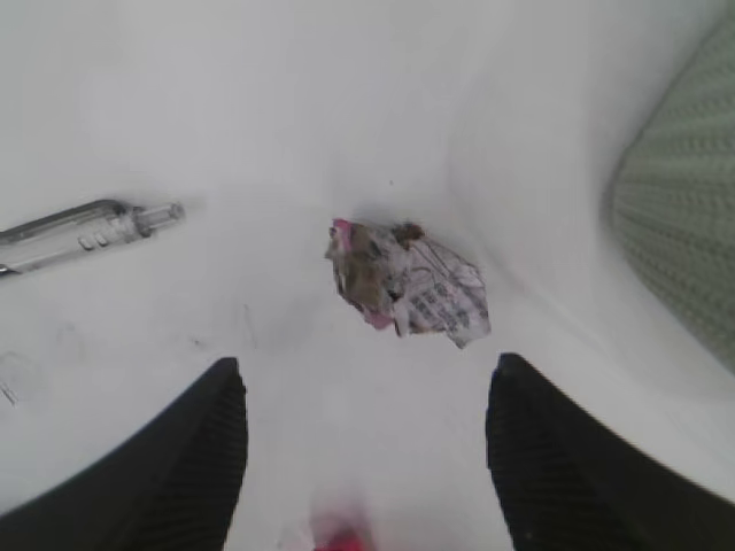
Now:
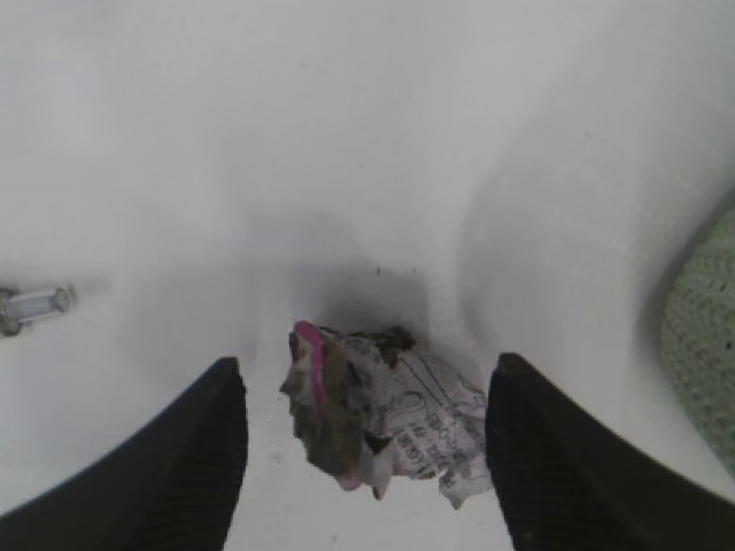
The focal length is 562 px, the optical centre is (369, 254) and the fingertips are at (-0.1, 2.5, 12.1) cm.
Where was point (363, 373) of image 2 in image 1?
[382, 250]
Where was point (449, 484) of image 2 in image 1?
[454, 331]
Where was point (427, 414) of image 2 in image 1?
[435, 284]
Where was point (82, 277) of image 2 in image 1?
[186, 196]
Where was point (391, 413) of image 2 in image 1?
[408, 283]
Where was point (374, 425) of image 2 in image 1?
[396, 289]
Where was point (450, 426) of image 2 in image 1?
[453, 293]
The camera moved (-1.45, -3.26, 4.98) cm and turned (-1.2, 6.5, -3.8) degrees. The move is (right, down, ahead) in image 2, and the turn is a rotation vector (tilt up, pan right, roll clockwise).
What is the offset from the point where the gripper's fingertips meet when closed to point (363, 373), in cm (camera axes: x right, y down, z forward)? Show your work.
Match in image 1: (382, 250)
Lens distortion: small
With the camera's turn undone = (382, 250) rotated by (1.2, -6.5, 3.8) degrees = (319, 237)
Disparity in y = 237 − 373 = -136 px
Pixels from centre = 237 − 254 = -17 px
Depth = (focal length × move down − pixels from centre × move ahead) / disparity = (562 × (-3.26) − (-17) × 4.98) / (-136) = (-1832.12 − (-84.66)) / (-136) = -1747.46 / (-136) = 12.8 cm
Right of the camera = (x − centre x) × depth / focal length = (363 − 369) × 12.8 / 562 = -0.1 cm
Down from the camera = (y − centre y) × depth / focal length = (373 − 254) × 12.8 / 562 = 2.7 cm
Offset = (right, down, depth) − fingertips = (-0.1, 2.7, 12.8) − (-0.1, 2.5, 12.1) = (0.0, 0.2, 0.7) cm
Between the fingers? maybe
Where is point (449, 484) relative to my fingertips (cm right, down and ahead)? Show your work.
Match in image 1: (454, 331)
Lens distortion: small
With the camera's turn undone = (454, 331) rotated by (1.2, -6.5, 3.8) degrees = (385, 322)
Disparity in y = 322 − 484 = -162 px
Pixels from centre = 322 − 254 = 68 px
Depth = (focal length × move down − pixels from centre × move ahead) / disparity = (562 × (-3.26) − 68 × 4.98) / (-162) = (-1832.12 − 338.64) / (-162) = -2170.76 / (-162) = 13.4 cm
Right of the camera = (x − centre x) × depth / focal length = (449 − 369) × 13.4 / 562 = 1.9 cm
Down from the camera = (y − centre y) × depth / focal length = (484 − 254) × 13.4 / 562 = 5.5 cm
Offset = (right, down, depth) − fingertips = (1.9, 5.5, 13.4) − (-0.1, 2.5, 12.1) = (2.0, 3.0, 1.3) cm
Between the fingers? no
